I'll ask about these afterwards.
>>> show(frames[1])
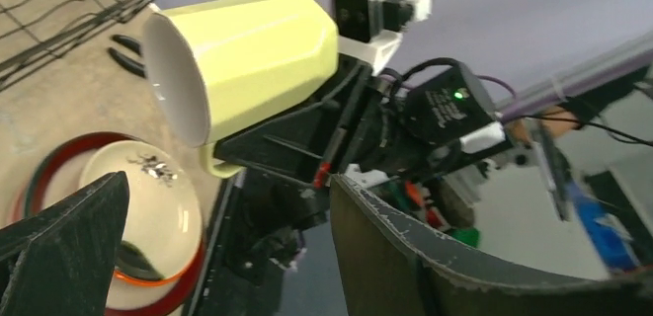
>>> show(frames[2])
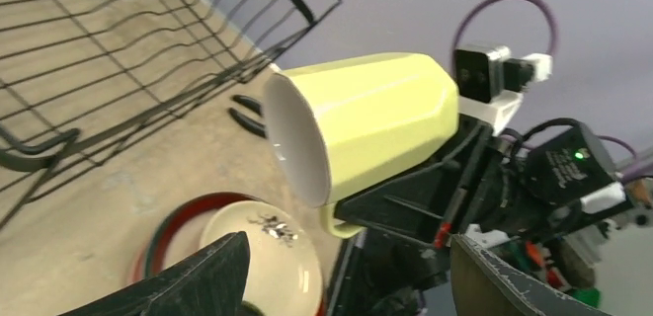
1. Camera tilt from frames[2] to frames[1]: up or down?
down
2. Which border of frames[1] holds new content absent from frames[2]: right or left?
right
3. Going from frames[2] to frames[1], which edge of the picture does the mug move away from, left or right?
right
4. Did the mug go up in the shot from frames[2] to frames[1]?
yes
